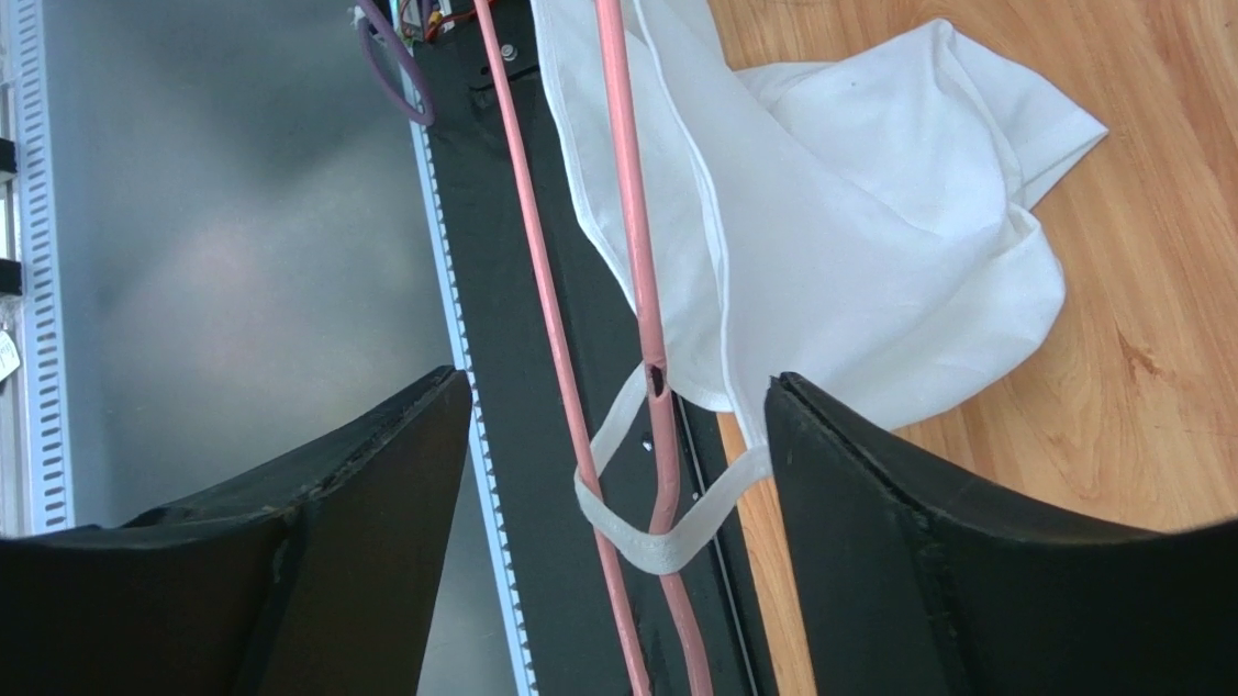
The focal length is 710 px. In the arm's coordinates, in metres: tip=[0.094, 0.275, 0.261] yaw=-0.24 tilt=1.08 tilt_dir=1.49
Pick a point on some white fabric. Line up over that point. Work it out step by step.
White fabric: pixel (843, 255)
Spot straight below the gripper: (749, 406)
Error right in the image ~ 0.051 m
Error up in the image ~ 0.061 m
Image right, in the arm's axes = (cos(yaw), sin(yaw)) = (cos(-0.24), sin(-0.24)) = (0.971, -0.238)
Image up, in the arm's axes = (-sin(yaw), cos(yaw)) = (0.238, 0.971)
Move = error right * image right + error up * image up = 0.051 * (0.971, -0.238) + 0.061 * (0.238, 0.971) = (0.064, 0.047) m
New position = tip + move = (0.094, 0.275) + (0.064, 0.047) = (0.158, 0.322) m
Distance to move = sqrt(0.064**2 + 0.047**2) = 0.079 m
Lined up before the move (within 0.02 m)? 0.079 >= 0.02, so no
